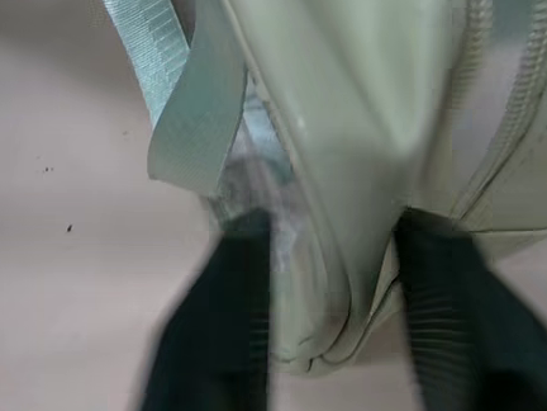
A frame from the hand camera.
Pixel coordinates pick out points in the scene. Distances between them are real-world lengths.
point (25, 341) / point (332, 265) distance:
16.0 cm
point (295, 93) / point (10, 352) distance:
17.3 cm
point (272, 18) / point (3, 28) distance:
22.3 cm
